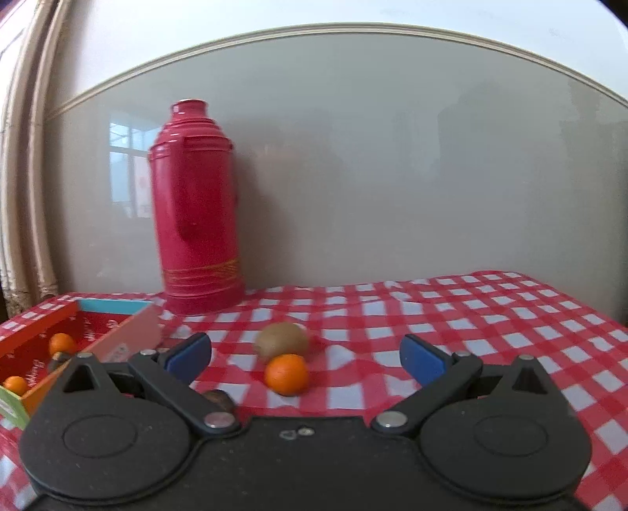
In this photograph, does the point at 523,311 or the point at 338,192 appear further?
the point at 338,192

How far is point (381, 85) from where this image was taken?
0.491 m

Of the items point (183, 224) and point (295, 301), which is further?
point (295, 301)

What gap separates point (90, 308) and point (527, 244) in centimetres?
86.9

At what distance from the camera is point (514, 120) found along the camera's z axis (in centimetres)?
47.3

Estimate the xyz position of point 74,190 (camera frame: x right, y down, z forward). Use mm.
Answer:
(-624, -206, 585)

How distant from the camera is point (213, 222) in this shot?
0.440 metres

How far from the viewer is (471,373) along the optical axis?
0.073 meters

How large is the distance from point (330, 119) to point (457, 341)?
0.448 meters

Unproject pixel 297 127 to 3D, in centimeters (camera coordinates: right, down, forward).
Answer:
(-1.6, -26.9, 52.4)

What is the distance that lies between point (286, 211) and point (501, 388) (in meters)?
0.525

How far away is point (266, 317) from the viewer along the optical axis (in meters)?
0.425

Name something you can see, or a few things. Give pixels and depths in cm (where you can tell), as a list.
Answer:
- box [114,342]: 25.5 cm
- dark fruit [218,399]

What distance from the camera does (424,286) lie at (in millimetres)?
498

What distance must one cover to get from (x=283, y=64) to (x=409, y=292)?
1.667 feet

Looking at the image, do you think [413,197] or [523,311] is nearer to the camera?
[523,311]

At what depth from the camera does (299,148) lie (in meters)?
0.532

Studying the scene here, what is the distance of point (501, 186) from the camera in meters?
0.512
